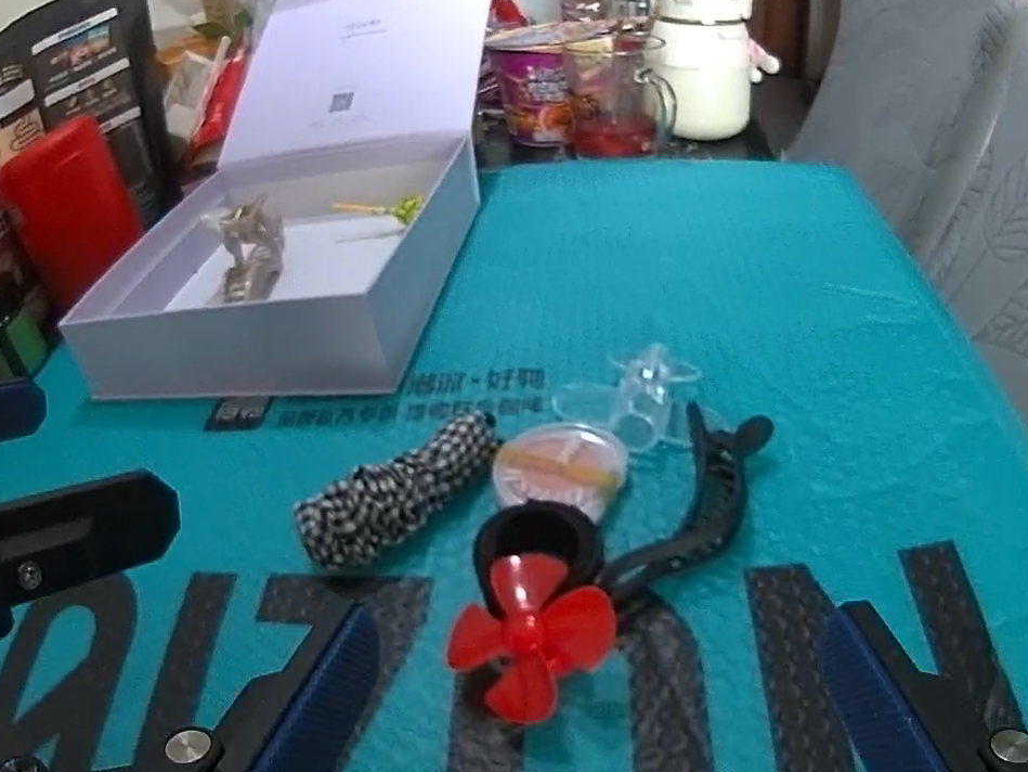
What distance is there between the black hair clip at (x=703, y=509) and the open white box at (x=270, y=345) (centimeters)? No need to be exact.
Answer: 22 cm.
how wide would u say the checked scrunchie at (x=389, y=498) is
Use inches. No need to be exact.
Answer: 1 in.
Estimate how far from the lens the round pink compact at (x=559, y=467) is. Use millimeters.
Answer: 260 mm.
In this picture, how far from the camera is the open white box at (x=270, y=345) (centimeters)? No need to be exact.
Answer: 30 cm.
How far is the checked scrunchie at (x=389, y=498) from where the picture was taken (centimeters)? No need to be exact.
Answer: 23 cm.
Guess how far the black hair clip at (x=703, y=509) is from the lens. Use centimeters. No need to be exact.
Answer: 24 cm.
